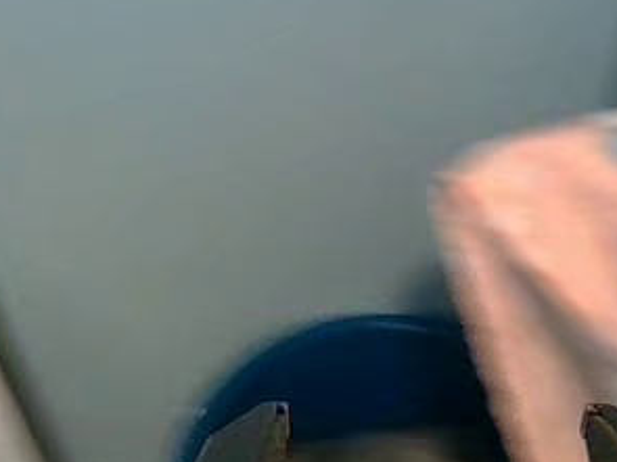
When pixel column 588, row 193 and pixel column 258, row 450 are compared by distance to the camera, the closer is pixel column 258, row 450.
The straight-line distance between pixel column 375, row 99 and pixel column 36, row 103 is 202 mm.
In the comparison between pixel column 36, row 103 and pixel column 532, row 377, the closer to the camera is pixel column 532, row 377.
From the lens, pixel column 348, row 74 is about 528 mm away.
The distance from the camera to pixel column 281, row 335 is 682 mm.
